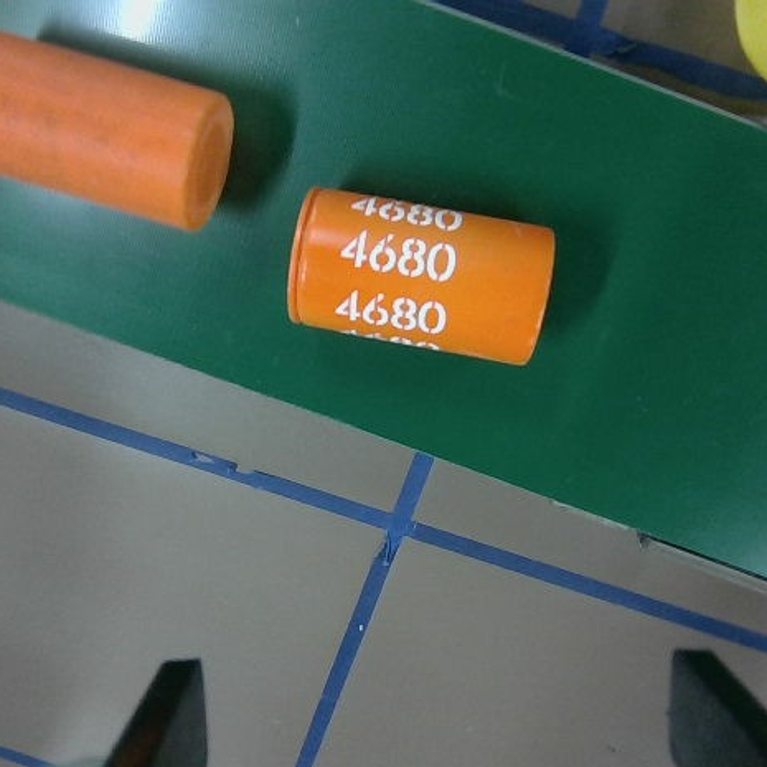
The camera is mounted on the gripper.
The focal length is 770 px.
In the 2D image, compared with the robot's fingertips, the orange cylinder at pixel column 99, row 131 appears higher.
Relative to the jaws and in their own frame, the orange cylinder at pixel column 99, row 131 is 100 millimeters to the left, 132 millimeters up and 97 millimeters forward.
